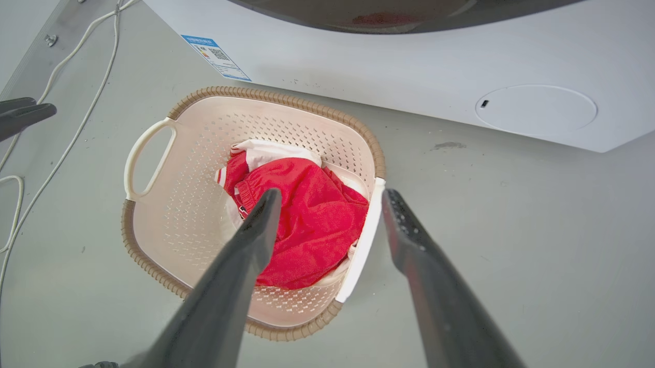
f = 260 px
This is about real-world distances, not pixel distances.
**Straight-line distance, point 426,71 to point 77,57?**
1.050 meters

**For this image, is the camera closer to point 98,49 or not, when compared with point 426,71?**
Nope

**What's the camera depth reading for point 228,201?**
0.440 meters

**Point 193,340 vs point 581,253: is the first one farther from the camera?**
Nope

**Given 2 meters, is point 77,57 nearer the camera than that?**
Yep

**What depth would a depth sensor at the camera report for point 581,320?**
0.315 meters

**Now find how far point 581,253 is from point 98,49.**
1.239 meters

**In three-dimensional space, how far apart are point 228,201 and point 581,320?**
0.541 meters

